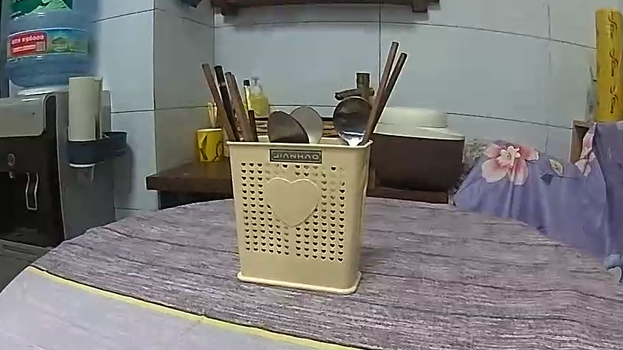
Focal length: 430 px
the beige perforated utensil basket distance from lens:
428 mm
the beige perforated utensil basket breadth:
133 mm
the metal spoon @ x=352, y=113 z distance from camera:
440 mm
